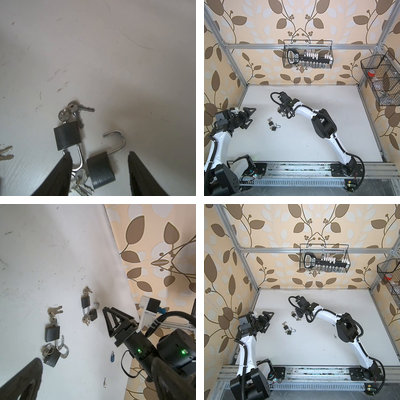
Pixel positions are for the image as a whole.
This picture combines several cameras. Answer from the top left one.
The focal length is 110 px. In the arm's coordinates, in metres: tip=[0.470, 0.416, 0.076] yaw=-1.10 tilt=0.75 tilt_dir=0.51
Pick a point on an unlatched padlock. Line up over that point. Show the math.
Unlatched padlock: pixel (99, 171)
Going straight down, the gripper lands at: (101, 146)
Gap right in the image: about -0.002 m
Gap up in the image: about -0.025 m
Image right, in the arm's axes = (cos(yaw), sin(yaw)) = (cos(-1.10), sin(-1.10)) = (0.454, -0.891)
Image up, in the arm's axes = (-sin(yaw), cos(yaw)) = (0.891, 0.454)
Move = gap right * image right + gap up * image up = -0.002 * (0.454, -0.891) + (-0.025) * (0.891, 0.454) = (-0.023, -0.010) m
New position = tip + move = (0.470, 0.416) + (-0.023, -0.010) = (0.447, 0.406) m
Distance to move = sqrt((-0.023)^2 + (-0.010)^2) = 0.025 m
Lined up to begin with (within 0.02 m)? 0.025 >= 0.02, so no
